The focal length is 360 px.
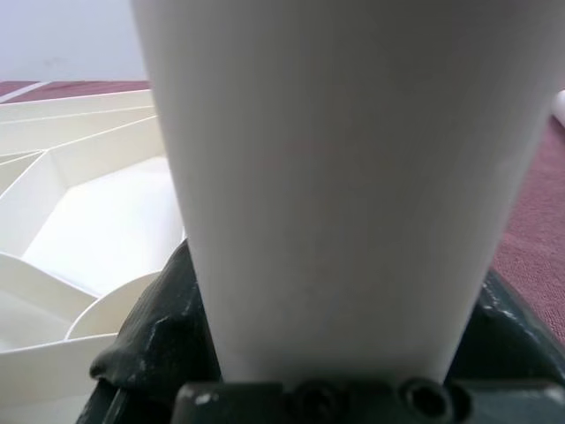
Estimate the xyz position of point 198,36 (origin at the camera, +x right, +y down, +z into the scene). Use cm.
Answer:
(-1.1, -2.1, 4.4)

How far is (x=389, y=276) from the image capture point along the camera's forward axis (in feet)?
0.188

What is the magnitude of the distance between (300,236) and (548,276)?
0.186m

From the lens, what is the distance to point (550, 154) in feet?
0.893

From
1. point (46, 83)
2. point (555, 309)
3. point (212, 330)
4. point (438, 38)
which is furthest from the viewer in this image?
point (46, 83)

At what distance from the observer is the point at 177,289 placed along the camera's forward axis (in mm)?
65

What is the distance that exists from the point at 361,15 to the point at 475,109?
0.063 ft

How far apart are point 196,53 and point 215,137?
0.011 m

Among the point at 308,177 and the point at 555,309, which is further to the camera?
the point at 555,309

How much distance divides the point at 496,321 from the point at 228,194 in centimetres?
5.4

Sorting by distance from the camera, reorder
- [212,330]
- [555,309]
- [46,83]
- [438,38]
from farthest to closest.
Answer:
[46,83] → [555,309] → [212,330] → [438,38]

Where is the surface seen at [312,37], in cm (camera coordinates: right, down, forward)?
(0.3, -2.0, 4.2)

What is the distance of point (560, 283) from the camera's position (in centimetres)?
17.7

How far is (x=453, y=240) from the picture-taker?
0.181ft

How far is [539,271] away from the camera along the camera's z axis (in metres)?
0.183

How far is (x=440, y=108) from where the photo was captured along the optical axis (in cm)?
4.5

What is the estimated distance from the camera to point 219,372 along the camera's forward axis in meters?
0.066

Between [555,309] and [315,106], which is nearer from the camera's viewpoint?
[315,106]

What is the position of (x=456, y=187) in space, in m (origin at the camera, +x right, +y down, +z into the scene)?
(0.025, -0.003, 0.050)

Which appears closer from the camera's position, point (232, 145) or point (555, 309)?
point (232, 145)

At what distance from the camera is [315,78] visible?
0.044 metres

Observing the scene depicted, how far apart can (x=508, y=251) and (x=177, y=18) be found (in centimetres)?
21.2

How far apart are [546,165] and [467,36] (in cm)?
28.1
